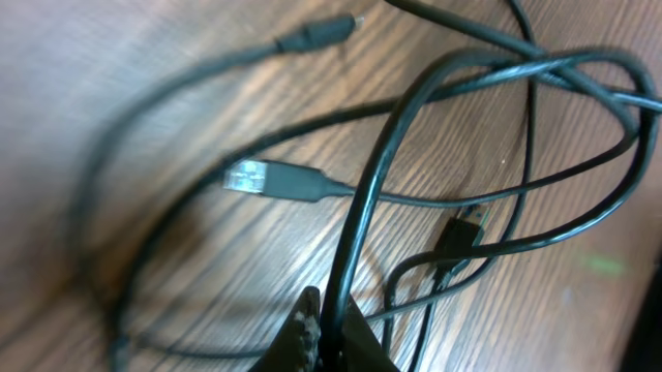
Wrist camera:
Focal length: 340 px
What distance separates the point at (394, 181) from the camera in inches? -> roughly 6.3 inches
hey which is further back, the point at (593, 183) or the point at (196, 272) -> the point at (593, 183)
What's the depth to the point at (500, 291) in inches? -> roughly 8.0 inches
